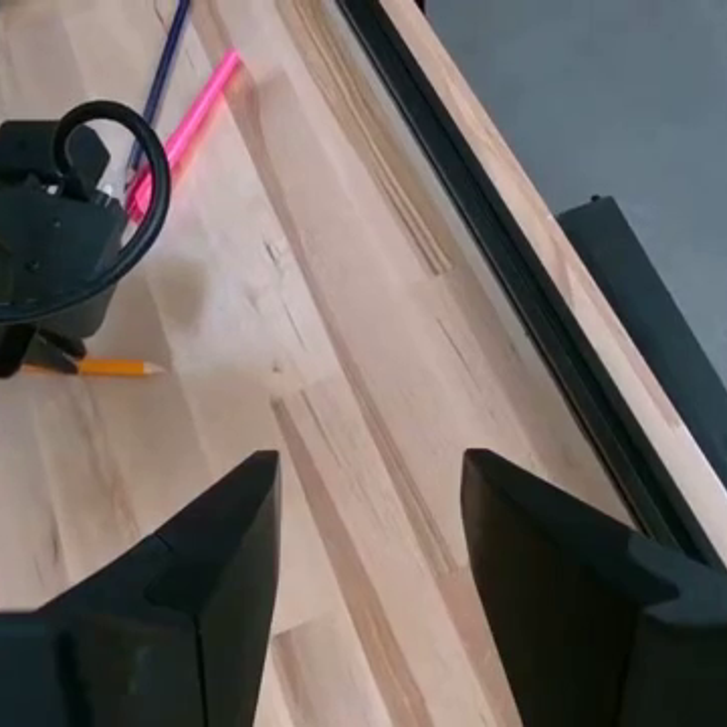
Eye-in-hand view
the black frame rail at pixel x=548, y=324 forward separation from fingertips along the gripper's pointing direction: 23.8 cm
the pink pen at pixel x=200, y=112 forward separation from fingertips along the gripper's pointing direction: 37.1 cm
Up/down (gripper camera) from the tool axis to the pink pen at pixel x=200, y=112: up
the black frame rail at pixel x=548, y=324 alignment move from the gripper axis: right 11.2 cm and down 4.7 cm
